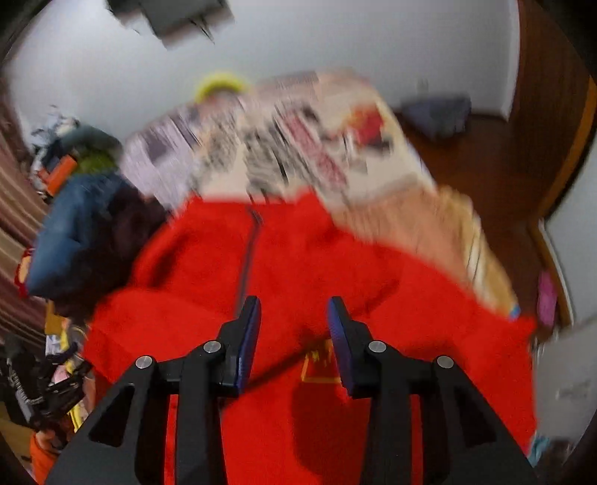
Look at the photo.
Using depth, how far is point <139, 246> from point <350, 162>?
36.8 cm
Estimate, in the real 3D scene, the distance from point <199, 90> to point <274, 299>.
135.2 cm
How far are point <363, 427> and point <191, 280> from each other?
24.5 cm
